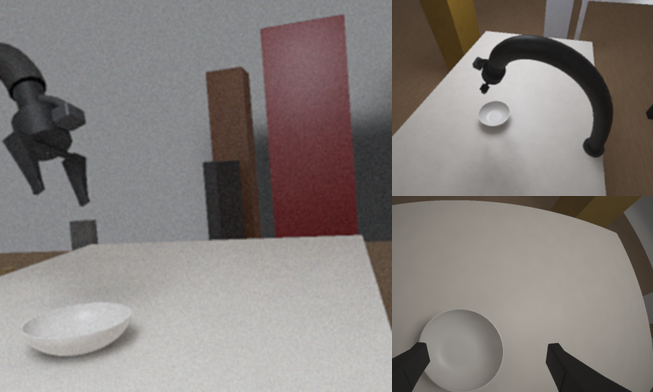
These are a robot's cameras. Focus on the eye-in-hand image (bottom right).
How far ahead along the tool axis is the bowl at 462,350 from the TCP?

Approximately 183 millimeters.

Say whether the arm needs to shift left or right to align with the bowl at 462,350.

I'm going with left.

